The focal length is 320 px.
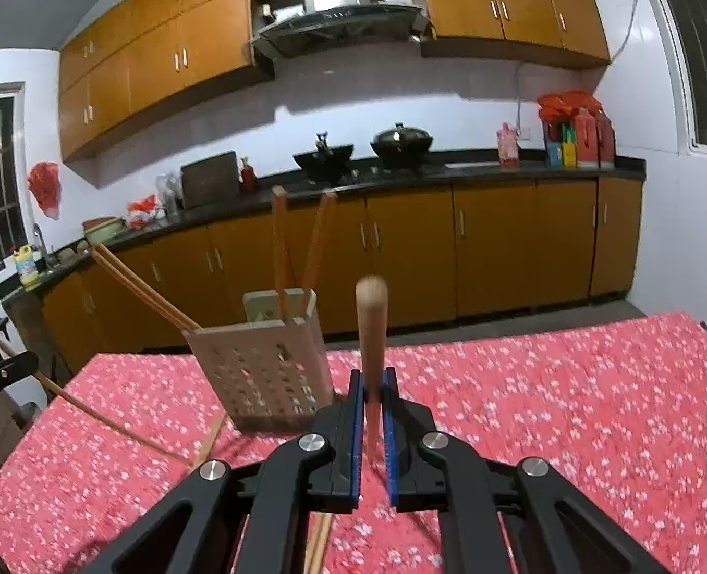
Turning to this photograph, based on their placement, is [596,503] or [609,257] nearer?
[596,503]

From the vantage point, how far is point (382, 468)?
0.894ft

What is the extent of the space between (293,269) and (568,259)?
1.38 m

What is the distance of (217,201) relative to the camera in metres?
1.82

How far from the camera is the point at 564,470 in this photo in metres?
0.21

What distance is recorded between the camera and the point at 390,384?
4.19 inches

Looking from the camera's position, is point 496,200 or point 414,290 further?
point 414,290

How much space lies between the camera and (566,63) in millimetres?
1318

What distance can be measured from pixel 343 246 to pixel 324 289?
9.19 inches

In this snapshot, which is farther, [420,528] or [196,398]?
[196,398]

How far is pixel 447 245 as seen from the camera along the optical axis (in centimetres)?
141.0

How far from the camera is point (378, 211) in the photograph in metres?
1.36

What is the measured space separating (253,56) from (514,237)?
5.239 feet

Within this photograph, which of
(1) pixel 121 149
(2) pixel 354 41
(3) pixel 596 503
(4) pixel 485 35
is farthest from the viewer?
(1) pixel 121 149

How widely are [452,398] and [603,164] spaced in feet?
6.11

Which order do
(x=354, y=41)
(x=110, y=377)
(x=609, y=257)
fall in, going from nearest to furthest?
(x=110, y=377), (x=609, y=257), (x=354, y=41)

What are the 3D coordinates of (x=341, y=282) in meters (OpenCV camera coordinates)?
(-0.057, -0.023, 1.510)

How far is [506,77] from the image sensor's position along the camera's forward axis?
59.92 inches

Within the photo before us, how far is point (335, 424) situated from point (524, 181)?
4.945 ft

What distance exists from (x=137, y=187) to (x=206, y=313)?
1.23 meters

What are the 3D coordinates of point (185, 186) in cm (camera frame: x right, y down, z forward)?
(-110.9, -66.5, 183.7)

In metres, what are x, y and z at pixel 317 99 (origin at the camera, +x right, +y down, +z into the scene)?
(-0.226, -1.116, 1.674)

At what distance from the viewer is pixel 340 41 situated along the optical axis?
1431mm
